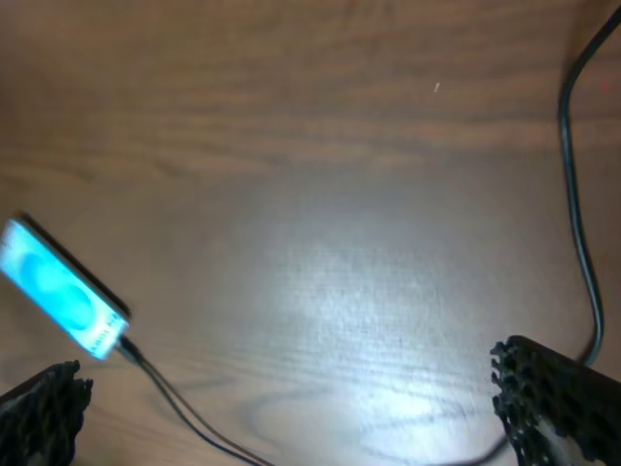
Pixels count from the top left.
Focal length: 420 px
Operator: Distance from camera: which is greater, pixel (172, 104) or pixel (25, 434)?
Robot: pixel (172, 104)
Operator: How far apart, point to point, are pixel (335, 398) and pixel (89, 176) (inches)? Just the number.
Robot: 10.7
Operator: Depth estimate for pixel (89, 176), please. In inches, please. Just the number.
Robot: 13.3
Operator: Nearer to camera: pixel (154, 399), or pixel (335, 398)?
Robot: pixel (335, 398)
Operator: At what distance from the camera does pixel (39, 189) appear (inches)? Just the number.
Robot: 14.0
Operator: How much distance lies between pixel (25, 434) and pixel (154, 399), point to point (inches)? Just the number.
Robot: 14.0
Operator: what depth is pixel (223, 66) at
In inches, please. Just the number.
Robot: 11.1
